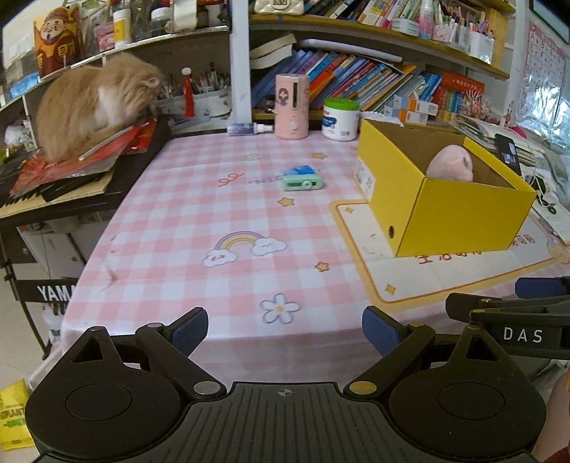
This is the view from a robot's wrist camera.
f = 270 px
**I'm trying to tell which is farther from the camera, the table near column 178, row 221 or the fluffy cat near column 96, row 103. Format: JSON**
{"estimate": "fluffy cat"}

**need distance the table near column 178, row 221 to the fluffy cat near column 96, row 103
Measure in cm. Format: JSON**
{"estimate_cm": 42.5}

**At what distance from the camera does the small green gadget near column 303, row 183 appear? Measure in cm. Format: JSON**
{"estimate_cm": 43.7}

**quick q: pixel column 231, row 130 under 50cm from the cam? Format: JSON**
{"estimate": false}

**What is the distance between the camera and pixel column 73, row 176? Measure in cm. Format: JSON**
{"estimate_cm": 39.3}

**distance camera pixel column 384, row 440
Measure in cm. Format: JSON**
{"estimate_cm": 4.1}

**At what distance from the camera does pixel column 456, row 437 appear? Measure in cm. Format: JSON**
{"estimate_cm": 3.7}

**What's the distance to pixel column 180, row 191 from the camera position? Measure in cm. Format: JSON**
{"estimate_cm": 44.6}

